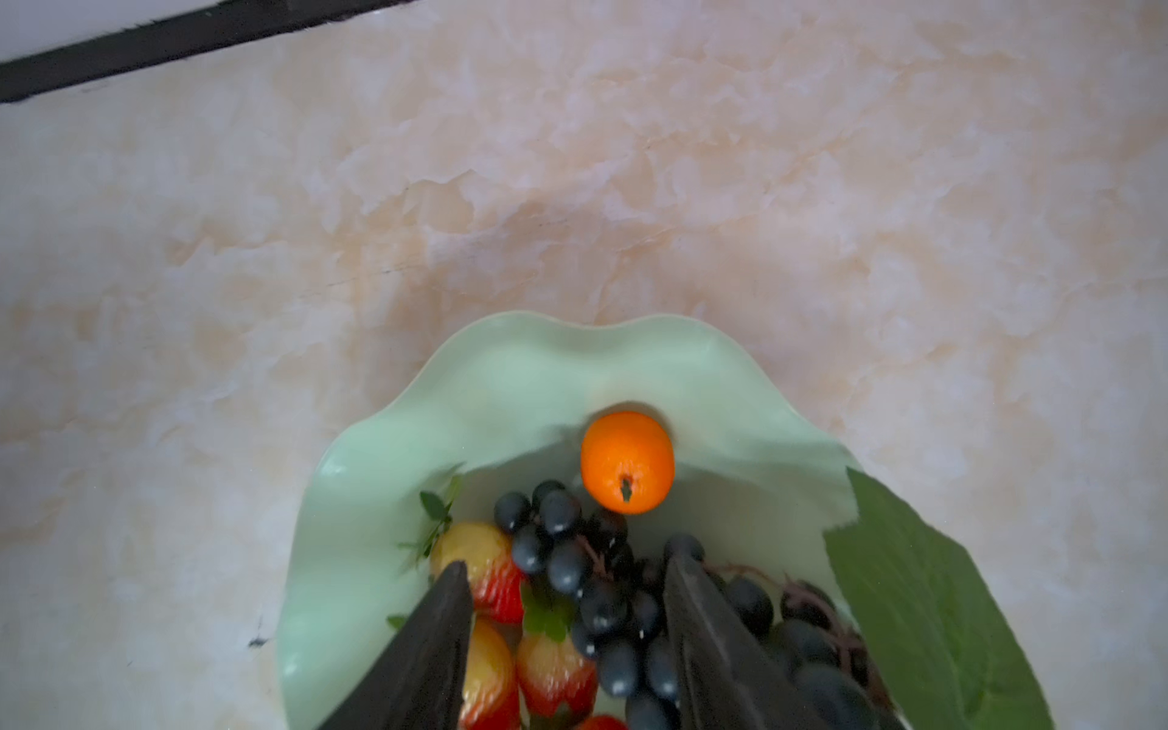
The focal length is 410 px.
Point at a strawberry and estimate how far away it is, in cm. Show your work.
Location: (476, 543)
Edges: (443, 535), (520, 594)
Apparent size = sqrt((520 - 443)^2 + (594 - 535)^2) = 97 px
Physical size ≈ 4.1 cm
Depth = focal length * physical size / apparent size = 410 * 4.1 / 97 = 17.3 cm
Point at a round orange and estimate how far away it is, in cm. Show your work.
Location: (626, 452)
Edges: (581, 462), (674, 462)
Apparent size = 674 - 581 = 93 px
Physical size ≈ 4.0 cm
Depth = focal length * physical size / apparent size = 410 * 4.0 / 93 = 17.6 cm
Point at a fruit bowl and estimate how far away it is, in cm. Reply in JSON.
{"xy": [496, 409], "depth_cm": 17.3}
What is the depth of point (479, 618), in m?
0.171
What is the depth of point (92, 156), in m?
0.218
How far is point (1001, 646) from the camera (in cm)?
11.3
